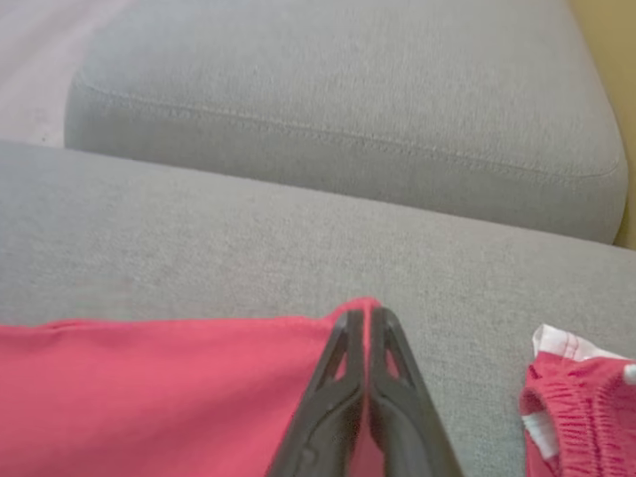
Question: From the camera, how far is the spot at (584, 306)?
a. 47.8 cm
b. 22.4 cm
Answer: b

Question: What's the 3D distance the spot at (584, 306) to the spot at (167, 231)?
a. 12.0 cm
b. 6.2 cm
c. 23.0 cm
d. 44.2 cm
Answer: c

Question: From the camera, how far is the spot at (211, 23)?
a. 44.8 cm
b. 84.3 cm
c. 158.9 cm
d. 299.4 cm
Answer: a

